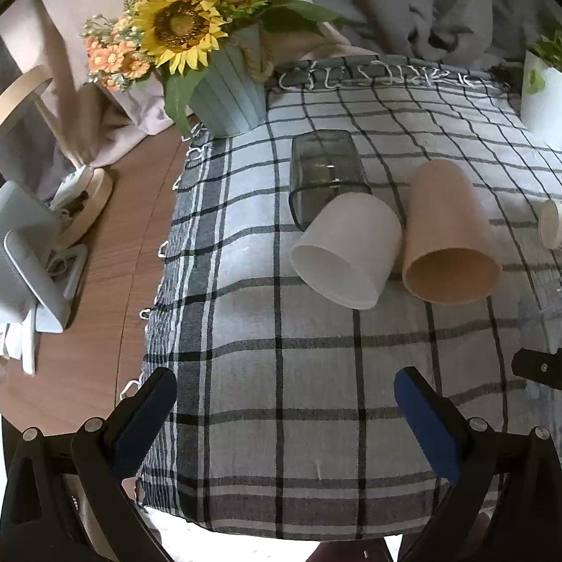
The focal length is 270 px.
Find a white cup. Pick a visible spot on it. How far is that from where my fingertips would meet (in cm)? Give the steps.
Where the fingertips would meet: pixel (284, 362), depth ≈ 13.1 cm
White cup: pixel (347, 252), depth ≈ 14.7 cm
Forward = object depth - fingertip depth = 14.7 - 13.1 = 1.6 cm
Right of the fingertips ≈ 3.5 cm
Down from the fingertips ≈ -5.8 cm
Straight-line distance = √(forward² + right² + down²) = √(1.6² + 3.5² + (-5.8)²) = 7.0 cm
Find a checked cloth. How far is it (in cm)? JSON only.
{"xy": [284, 435], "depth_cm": 16.9}
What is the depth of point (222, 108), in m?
0.282
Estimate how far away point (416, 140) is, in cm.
25.9
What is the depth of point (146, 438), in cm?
7.4
